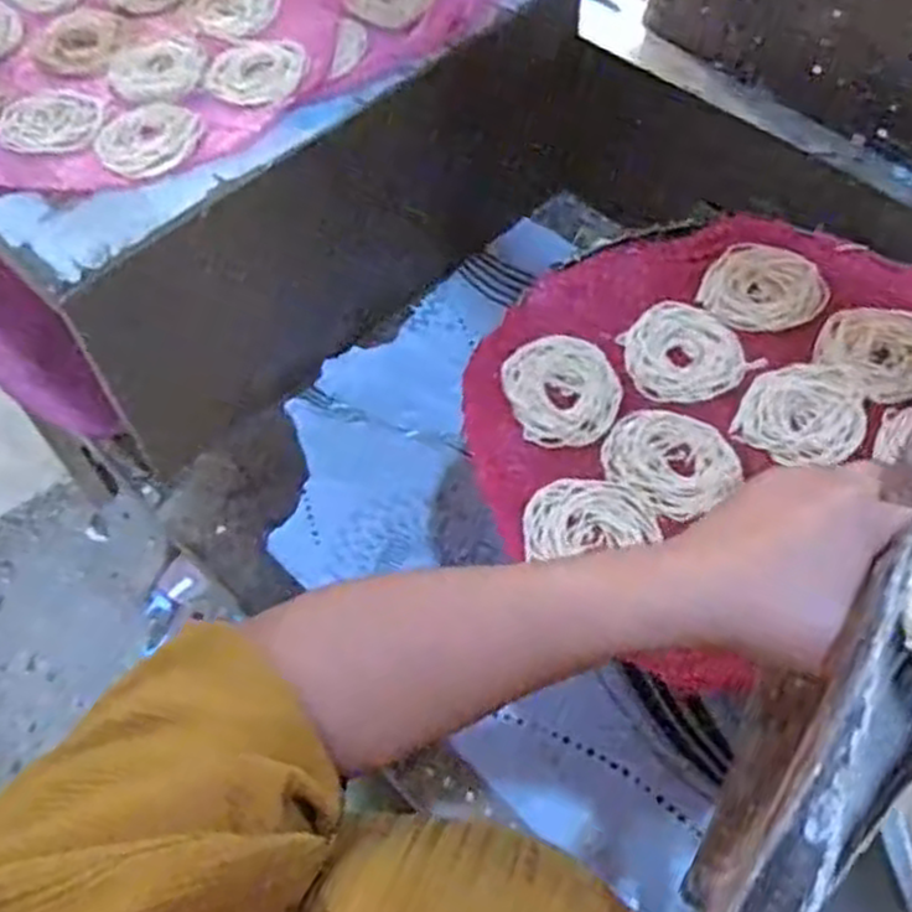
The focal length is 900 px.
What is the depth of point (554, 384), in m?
0.570
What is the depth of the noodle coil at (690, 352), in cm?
58.7
